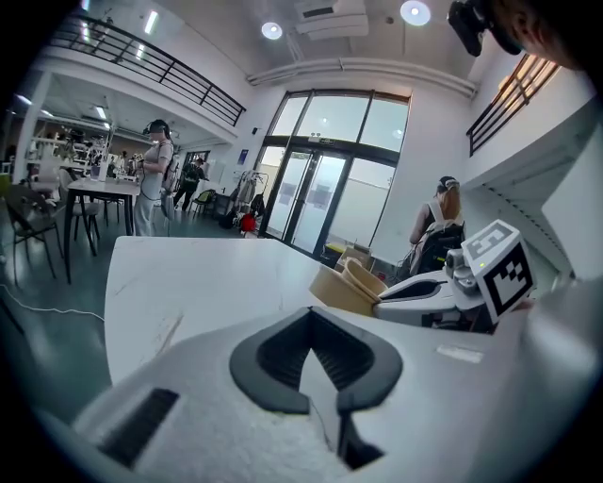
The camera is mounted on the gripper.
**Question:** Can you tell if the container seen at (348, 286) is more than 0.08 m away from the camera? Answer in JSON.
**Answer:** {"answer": true}

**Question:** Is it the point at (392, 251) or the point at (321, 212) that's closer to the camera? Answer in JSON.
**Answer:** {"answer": "point at (392, 251)"}

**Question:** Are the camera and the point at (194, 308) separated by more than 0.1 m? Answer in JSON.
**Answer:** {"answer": true}

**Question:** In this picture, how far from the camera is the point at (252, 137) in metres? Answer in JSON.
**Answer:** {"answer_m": 3.57}

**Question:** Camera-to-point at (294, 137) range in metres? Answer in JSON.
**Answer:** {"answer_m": 3.28}

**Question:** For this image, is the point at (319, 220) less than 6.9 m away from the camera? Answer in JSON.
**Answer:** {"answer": true}

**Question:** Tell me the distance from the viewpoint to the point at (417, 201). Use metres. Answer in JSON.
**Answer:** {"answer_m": 2.16}

